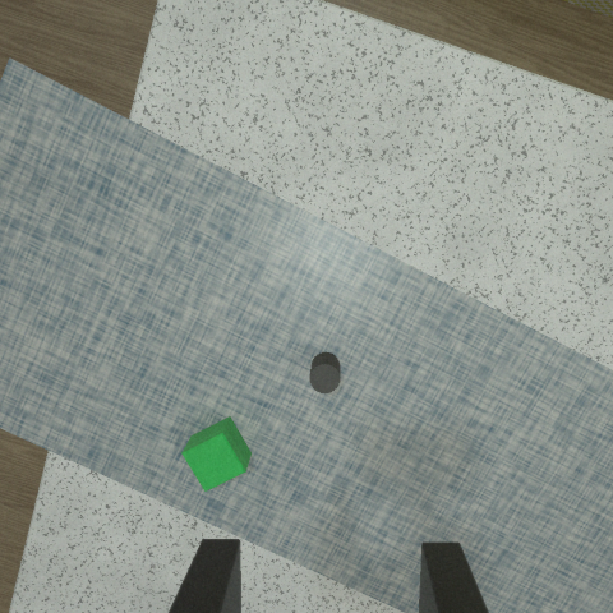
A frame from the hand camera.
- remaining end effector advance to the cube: 284 millimetres.
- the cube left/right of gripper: Left.
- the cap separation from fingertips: 287 millimetres.
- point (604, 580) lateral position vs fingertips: Right 211 millimetres.
